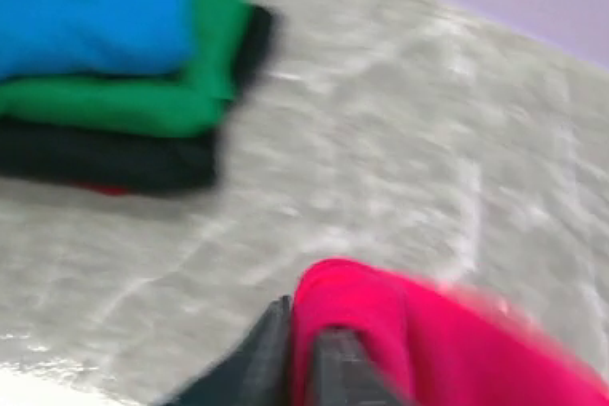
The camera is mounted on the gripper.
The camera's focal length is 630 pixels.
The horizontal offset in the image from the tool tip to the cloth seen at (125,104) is 4.6 inches left.
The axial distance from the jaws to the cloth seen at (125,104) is 8.4 inches.
